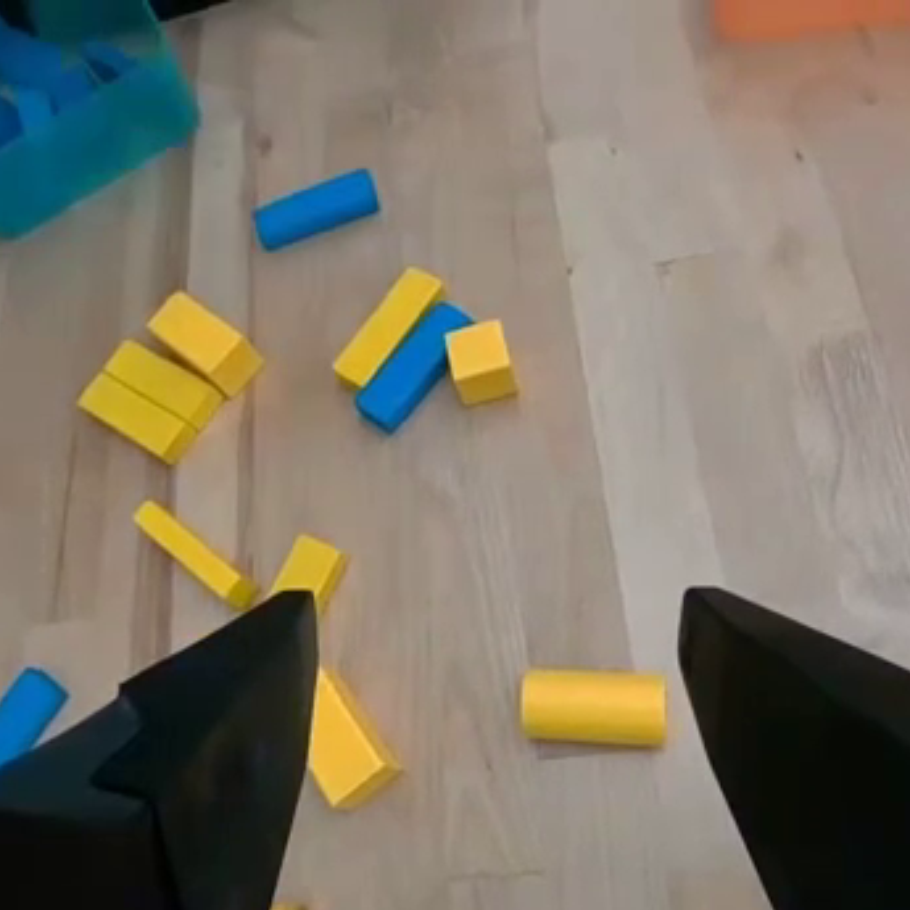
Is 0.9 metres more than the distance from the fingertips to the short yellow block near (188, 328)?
yes

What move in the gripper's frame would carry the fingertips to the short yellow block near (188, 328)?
0.146 metres to the left, 0.036 metres down, 0.393 metres forward

